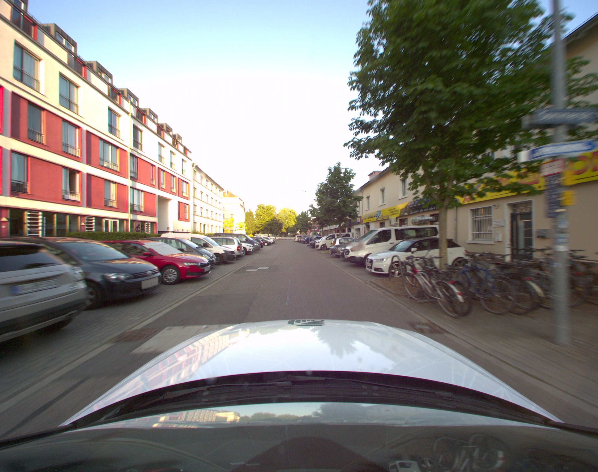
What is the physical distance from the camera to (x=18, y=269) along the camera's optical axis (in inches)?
116

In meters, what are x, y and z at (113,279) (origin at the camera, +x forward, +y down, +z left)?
(5.10, 1.02, 4.33)

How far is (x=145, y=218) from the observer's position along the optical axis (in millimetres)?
25801

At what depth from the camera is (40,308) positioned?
3.03m

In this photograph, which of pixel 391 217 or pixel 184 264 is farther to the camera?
pixel 391 217

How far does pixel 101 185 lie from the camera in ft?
65.3

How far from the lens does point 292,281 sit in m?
7.89

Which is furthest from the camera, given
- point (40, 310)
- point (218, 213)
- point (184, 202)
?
point (218, 213)

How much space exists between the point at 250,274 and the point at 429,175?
7663 mm

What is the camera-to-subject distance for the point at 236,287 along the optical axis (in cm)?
716

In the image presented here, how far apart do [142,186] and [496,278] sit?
31.1 m

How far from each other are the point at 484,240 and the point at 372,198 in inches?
622

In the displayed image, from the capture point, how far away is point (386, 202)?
22.4 metres

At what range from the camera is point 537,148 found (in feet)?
10.7

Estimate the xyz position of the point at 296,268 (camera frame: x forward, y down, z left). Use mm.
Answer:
(11142, 1675, 324)

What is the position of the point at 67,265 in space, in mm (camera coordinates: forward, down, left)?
(3645, 495, 3840)

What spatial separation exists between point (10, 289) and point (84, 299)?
94 centimetres

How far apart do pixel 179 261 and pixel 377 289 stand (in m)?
6.62

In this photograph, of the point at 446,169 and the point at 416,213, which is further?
the point at 416,213

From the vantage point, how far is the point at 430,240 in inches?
348

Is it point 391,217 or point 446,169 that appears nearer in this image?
point 446,169

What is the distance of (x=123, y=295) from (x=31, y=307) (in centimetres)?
233

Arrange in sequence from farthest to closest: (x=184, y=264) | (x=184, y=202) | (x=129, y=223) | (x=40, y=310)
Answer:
(x=184, y=202)
(x=129, y=223)
(x=184, y=264)
(x=40, y=310)
